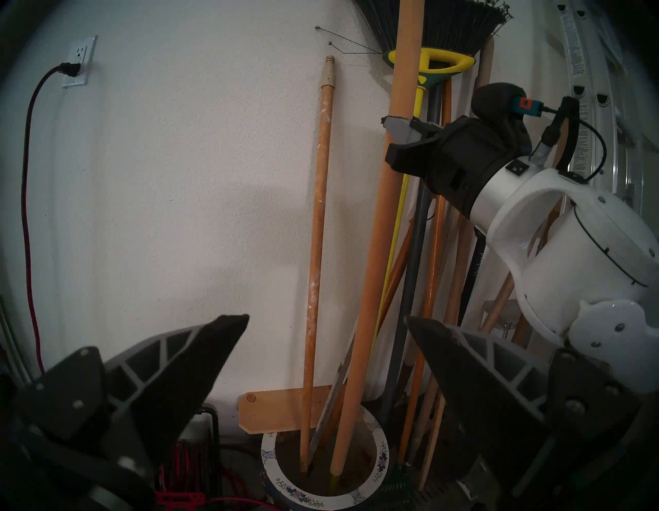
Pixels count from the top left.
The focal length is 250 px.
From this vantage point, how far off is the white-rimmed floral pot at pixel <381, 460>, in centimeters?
63.2 cm
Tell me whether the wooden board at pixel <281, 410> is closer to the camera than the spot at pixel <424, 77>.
no
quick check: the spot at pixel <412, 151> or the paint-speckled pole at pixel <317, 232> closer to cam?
the spot at pixel <412, 151>
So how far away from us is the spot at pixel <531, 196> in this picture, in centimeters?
15.2 cm
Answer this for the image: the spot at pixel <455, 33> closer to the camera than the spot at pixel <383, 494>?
yes
